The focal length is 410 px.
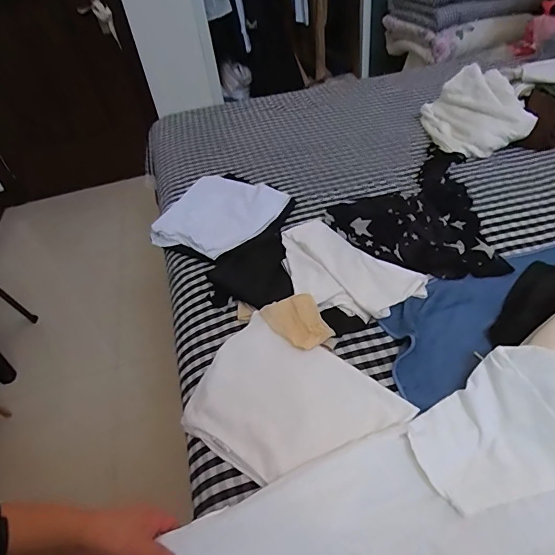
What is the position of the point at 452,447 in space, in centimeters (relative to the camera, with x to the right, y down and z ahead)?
(23.5, 22.8, 55.2)

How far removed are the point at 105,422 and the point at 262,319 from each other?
1.302m

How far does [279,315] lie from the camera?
710mm

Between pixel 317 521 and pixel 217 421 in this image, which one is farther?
pixel 217 421

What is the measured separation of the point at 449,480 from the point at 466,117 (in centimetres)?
102.9

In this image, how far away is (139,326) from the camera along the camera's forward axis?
186.8 cm

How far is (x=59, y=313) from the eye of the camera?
1.858 meters

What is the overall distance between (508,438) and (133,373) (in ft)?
5.054

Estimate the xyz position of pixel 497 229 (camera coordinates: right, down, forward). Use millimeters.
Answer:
(471, -102, 881)

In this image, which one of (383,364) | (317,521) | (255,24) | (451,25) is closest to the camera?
(317,521)

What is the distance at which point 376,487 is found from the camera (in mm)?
513

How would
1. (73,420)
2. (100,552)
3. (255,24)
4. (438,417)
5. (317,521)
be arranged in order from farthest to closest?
(255,24)
(73,420)
(438,417)
(317,521)
(100,552)

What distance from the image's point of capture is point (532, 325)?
2.161 ft

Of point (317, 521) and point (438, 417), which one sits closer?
point (317, 521)

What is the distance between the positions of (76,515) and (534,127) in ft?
4.233

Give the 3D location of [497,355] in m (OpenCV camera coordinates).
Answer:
(0.326, 0.116, 0.610)

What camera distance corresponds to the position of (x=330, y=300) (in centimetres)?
73.8

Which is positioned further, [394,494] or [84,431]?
[84,431]

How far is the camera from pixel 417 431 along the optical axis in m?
0.566

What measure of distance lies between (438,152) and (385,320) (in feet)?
2.059

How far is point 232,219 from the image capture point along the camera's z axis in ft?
3.250

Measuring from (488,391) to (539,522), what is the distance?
16.5 centimetres

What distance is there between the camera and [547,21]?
1584mm
